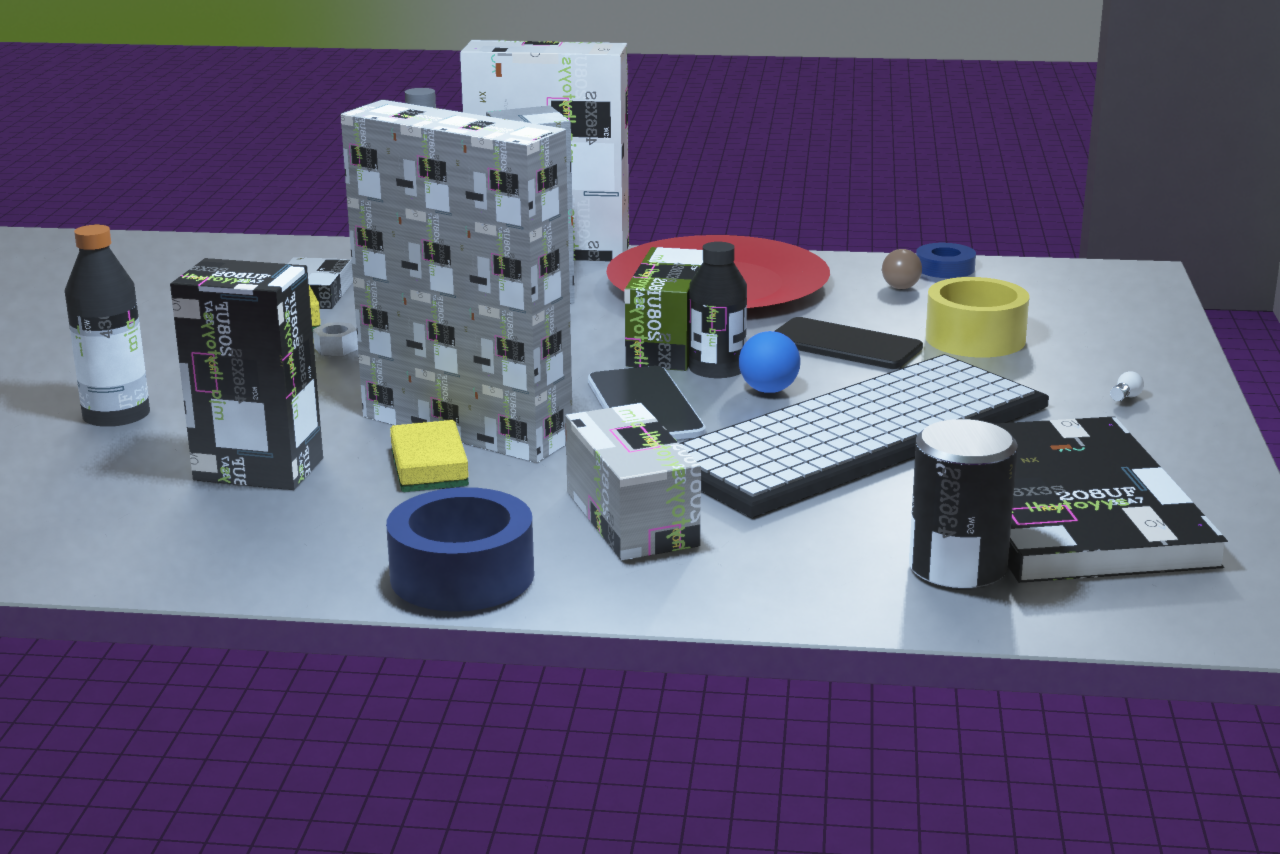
How far does the phone at <850, 342> sit from the spot at pixel <714, 326>?
Answer: Approximately 0.16 m.
Distance of the bottle at <105, 333> relative to the ball at <901, 269>?
Answer: Approximately 0.82 m.
What's the as-the-crow-flies distance from the spot at pixel <1127, 320> to the spot at pixel <23, 108>?
Answer: Approximately 4.47 m.
Less than 0.62 m from the camera: is that where the spot at pixel <280, 337> is?
Answer: No.
dist the spot at pixel <1163, 488> to the spot at pixel <280, 337>?
Answer: Approximately 0.72 m.
How far is the spot at pixel <979, 482> away from the spot at pixel <266, 500>?
Answer: Approximately 0.58 m.
What's the distance to the ball at <901, 269> from the camera position?
Answer: Approximately 1.96 m.
Has the spot at pixel <979, 482> got more than 0.5 m of space between it and the camera?
Answer: Yes.
